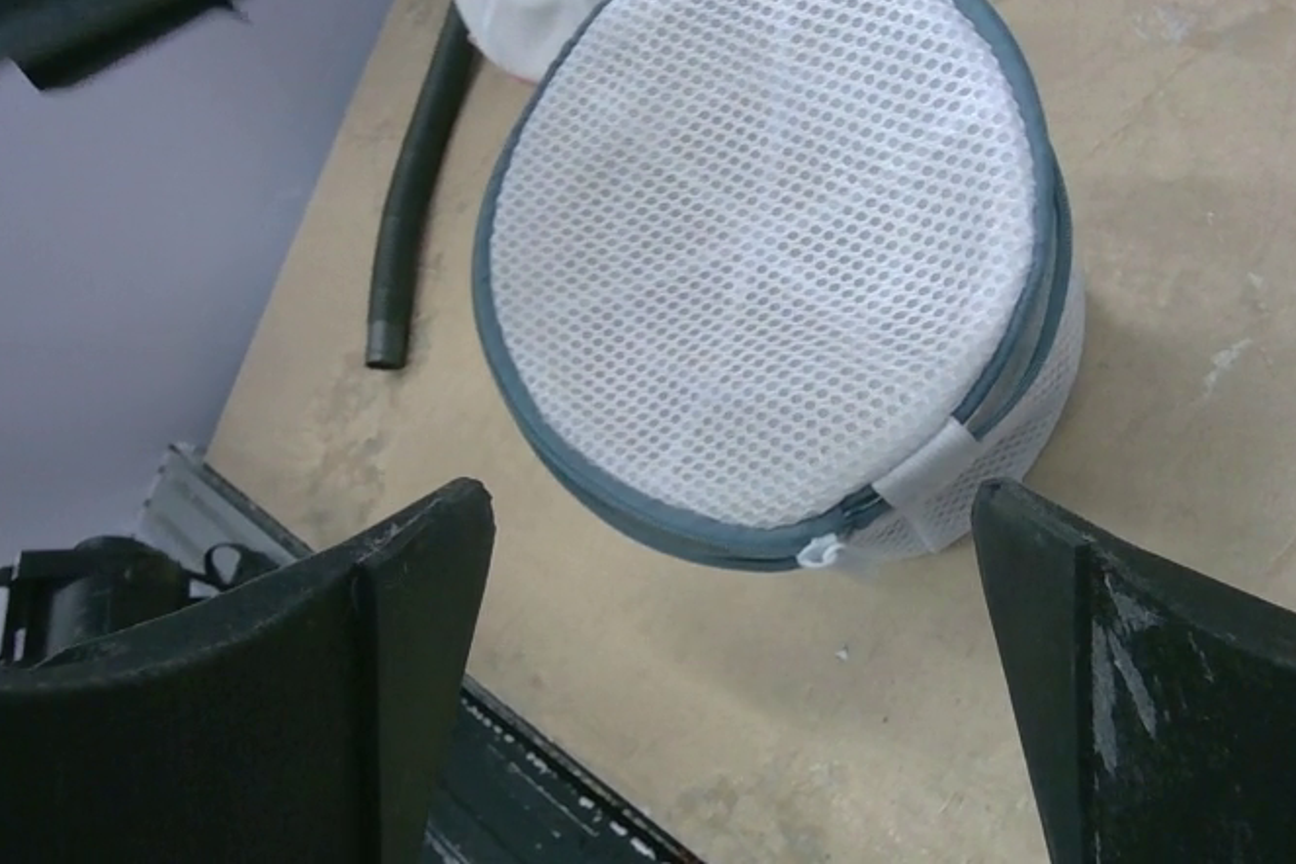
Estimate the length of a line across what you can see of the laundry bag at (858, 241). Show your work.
True size ≈ 16.3 cm
Edges: (473, 276), (1069, 222)
Size in pixels = √((1069 - 473)² + (276 - 222)²) = 598 px
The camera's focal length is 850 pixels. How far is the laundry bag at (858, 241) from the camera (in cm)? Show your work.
Depth = focal length × true size / size in pixels = 850 × 16.3 / 598 = 23.2 cm
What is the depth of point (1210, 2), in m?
0.30
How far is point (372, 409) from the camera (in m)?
0.55
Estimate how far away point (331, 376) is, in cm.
58.9
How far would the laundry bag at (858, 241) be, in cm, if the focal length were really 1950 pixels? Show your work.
Depth = focal length × true size / size in pixels = 1950 × 16.3 / 598 = 53.2 cm
